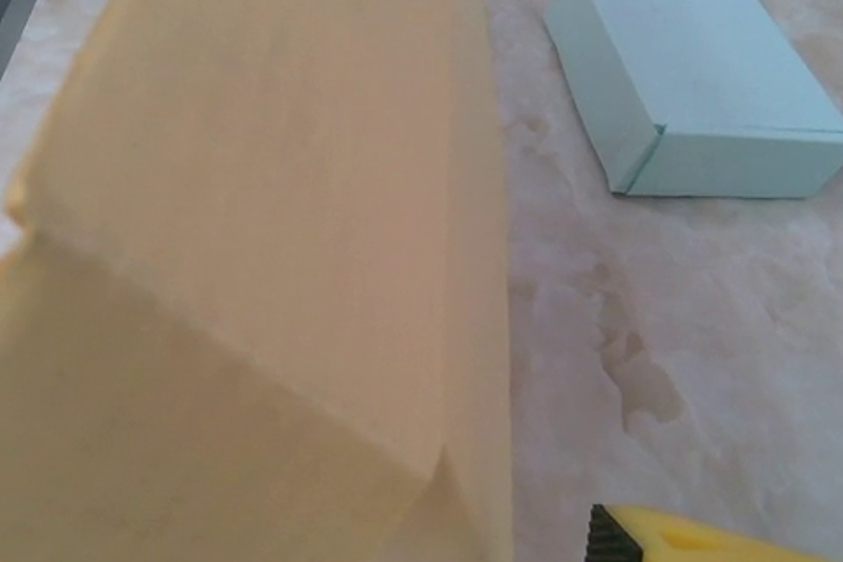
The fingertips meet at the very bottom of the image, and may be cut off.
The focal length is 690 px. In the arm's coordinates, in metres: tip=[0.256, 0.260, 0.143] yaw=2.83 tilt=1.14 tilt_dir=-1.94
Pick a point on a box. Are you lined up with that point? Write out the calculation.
Box: at (696, 98)
Spot straight below the gripper: below the image
Error right in the image ≈ 0.143 m
Error up in the image ≈ 0.230 m
Image right, in the arm's axes = (cos(yaw), sin(yaw)) = (cos(2.83), sin(2.83)) = (-0.952, 0.307)
Image up, in the arm's axes = (-sin(yaw), cos(yaw)) = (-0.307, -0.952)
Move = error right · image right + error up · image up = 0.143 · (-0.952, 0.307) + 0.230 · (-0.307, -0.952) = (-0.207, -0.175) m
New position = tip + move = (0.256, 0.260) + (-0.207, -0.175) = (0.049, 0.085) m
Distance to move = √((-0.207)² + (-0.175)²) = 0.271 m
Lined up (within 0.02 m)? 0.271 ≥ 0.02, so no
